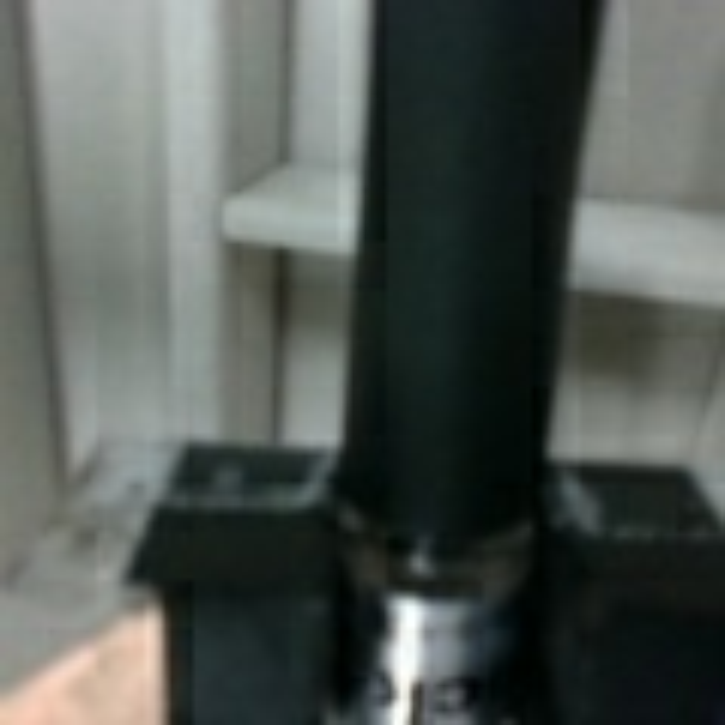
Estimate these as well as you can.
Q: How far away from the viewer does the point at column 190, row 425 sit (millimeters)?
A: around 96 millimeters
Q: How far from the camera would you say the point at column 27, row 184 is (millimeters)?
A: around 109 millimeters
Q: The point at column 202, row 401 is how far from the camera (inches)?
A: around 3.7 inches
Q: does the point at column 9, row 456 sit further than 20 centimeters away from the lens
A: no
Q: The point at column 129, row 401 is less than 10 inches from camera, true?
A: yes
